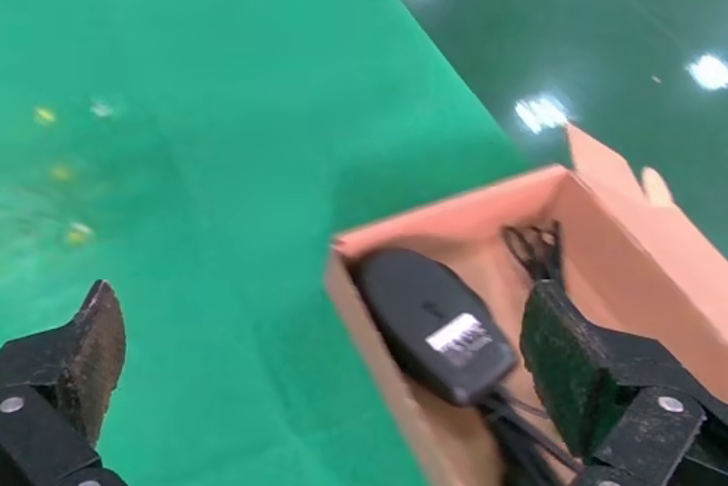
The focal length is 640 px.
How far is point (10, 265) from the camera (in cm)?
40.8
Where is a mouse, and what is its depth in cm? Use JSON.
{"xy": [432, 322], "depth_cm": 34.6}
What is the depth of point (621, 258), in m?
0.397
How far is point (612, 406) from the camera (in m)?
0.109
